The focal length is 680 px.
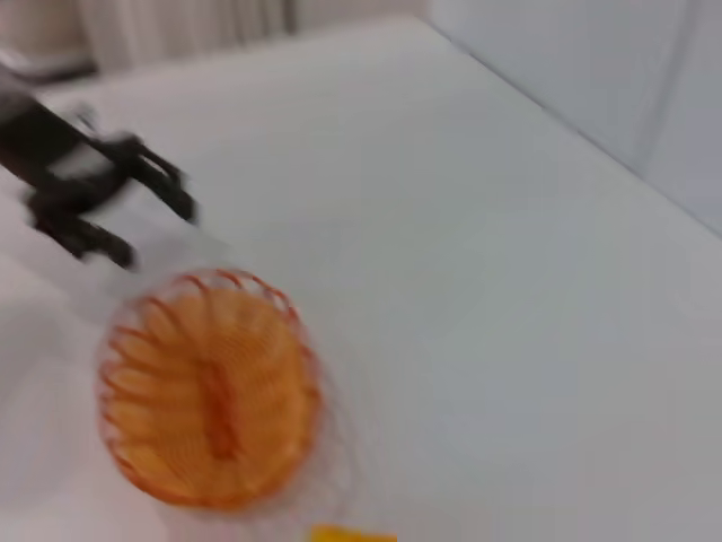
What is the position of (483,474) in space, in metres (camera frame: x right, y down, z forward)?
(0.068, 0.119, 0.404)

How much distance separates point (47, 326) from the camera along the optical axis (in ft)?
1.652

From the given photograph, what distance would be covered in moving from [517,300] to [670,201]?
18.5 cm

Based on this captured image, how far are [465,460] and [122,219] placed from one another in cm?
36.4

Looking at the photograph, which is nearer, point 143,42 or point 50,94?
point 50,94

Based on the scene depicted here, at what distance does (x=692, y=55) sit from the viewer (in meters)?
0.527

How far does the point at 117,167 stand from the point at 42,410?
16.9cm

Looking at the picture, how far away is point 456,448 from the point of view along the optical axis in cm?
41.7

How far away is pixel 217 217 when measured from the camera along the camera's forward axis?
59.2 cm

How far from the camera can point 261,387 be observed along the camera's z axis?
44.9 centimetres

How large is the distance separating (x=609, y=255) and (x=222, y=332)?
302mm

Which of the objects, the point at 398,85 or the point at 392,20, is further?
the point at 392,20

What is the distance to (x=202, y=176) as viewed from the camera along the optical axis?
63.9 centimetres

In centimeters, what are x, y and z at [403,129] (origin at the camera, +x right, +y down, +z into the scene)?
(3.5, -14.4, 68.9)

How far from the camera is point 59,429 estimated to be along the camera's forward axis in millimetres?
437

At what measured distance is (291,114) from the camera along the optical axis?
719 mm

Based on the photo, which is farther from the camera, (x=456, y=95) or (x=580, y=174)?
(x=456, y=95)
